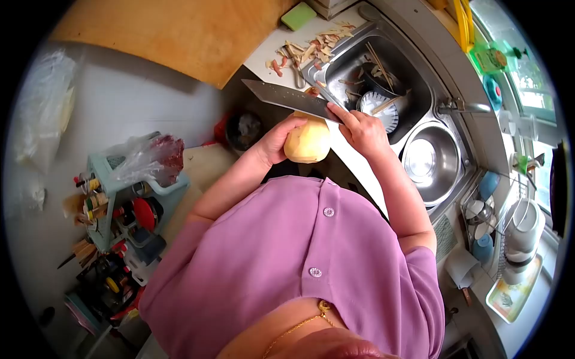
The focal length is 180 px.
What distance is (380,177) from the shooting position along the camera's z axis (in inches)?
12.91

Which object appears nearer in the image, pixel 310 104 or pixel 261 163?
pixel 310 104

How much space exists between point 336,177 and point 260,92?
3.477 feet

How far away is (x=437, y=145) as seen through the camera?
0.560 meters

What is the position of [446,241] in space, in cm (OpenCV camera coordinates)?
(74.5, 23.8, 57.0)

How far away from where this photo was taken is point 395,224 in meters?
0.324

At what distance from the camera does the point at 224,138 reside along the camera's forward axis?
42.90 inches

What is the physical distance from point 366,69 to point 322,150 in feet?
1.729

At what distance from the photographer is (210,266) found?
17.7cm

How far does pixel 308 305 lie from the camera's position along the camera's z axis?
0.531 feet

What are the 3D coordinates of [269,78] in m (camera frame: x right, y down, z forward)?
(-0.047, -0.346, 0.490)

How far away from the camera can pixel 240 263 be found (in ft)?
0.619

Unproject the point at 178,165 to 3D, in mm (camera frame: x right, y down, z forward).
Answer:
(-375, -86, 569)

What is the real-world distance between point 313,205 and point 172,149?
1.698ft

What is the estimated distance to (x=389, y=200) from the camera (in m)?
0.331

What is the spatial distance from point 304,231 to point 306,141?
153mm

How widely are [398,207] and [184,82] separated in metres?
0.764

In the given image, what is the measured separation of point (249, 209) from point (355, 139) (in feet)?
0.729

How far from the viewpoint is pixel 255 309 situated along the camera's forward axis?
0.149 m
